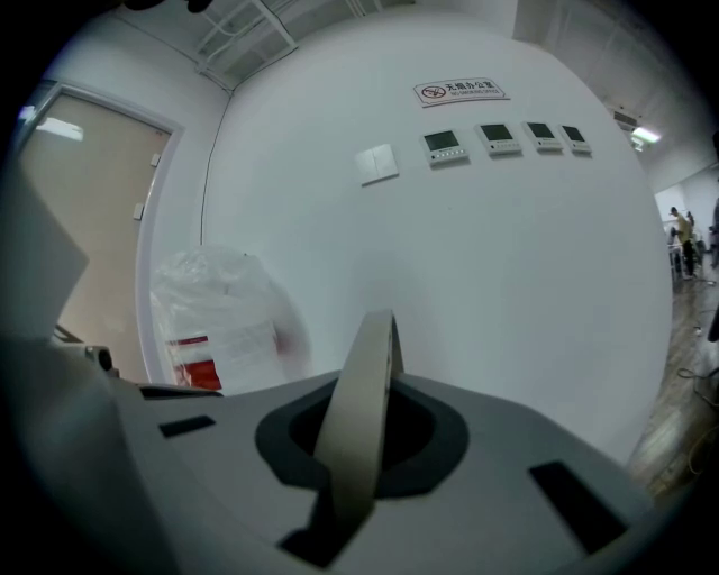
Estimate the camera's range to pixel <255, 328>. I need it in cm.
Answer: approx. 30.0cm
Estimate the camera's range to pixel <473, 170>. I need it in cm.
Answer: approx. 27.0cm
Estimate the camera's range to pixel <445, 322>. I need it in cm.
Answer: approx. 29.7cm
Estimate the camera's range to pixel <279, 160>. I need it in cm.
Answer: approx. 44.0cm
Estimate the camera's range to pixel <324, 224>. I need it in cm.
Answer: approx. 38.1cm
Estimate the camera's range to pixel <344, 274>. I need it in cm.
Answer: approx. 36.4cm
